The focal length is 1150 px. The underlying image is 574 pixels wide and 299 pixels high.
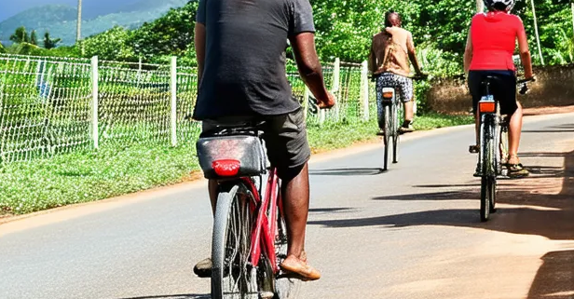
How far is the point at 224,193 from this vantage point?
493cm

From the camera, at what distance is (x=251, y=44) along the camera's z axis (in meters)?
5.24

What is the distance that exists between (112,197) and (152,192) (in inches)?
23.9

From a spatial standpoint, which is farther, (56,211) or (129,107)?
(129,107)

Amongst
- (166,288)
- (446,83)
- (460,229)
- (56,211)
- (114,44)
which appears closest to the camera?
(166,288)

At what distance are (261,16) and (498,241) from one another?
145 inches

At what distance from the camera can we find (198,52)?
18.3 feet

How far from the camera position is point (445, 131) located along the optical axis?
87.0ft

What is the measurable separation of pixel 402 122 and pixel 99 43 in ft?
196

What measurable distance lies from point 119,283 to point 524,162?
953 centimetres

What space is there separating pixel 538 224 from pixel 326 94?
157 inches

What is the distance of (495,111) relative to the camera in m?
9.69

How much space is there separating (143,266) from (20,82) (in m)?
8.36

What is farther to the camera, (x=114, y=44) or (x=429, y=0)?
(x=114, y=44)

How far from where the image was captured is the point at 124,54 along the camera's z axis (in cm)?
6628

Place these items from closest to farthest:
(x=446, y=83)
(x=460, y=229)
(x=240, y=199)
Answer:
(x=240, y=199) < (x=460, y=229) < (x=446, y=83)

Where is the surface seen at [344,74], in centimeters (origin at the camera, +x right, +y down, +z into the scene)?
(151, -196, 3031)

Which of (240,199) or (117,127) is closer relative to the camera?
(240,199)

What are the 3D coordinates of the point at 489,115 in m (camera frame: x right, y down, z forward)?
(1.71, -0.29, 9.69)

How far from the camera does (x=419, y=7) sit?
48220 mm

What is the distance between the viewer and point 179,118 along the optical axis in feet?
67.1

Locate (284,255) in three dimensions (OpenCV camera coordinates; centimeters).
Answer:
(-1, 51, 564)

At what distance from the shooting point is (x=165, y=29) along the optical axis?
6612cm
